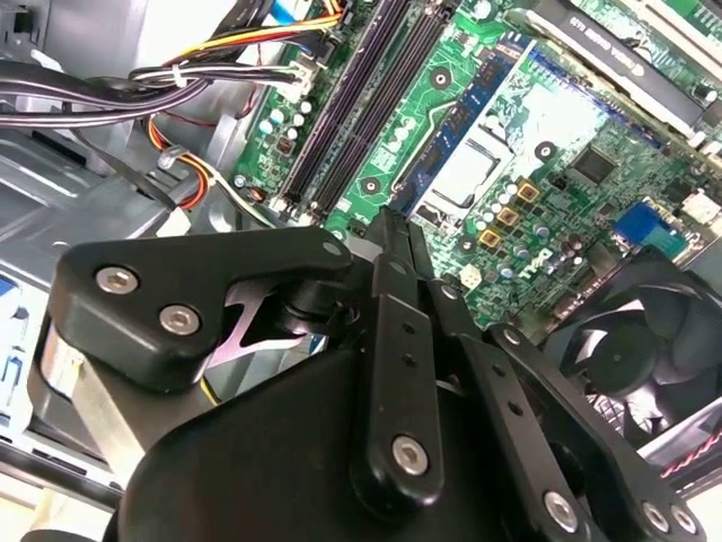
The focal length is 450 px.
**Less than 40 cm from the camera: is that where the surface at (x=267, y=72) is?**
yes

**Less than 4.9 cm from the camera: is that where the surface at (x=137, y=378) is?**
no

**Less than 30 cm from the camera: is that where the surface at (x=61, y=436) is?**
yes

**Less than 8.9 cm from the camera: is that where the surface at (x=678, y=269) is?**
no

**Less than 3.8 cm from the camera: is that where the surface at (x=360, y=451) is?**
no

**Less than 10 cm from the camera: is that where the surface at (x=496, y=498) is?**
yes

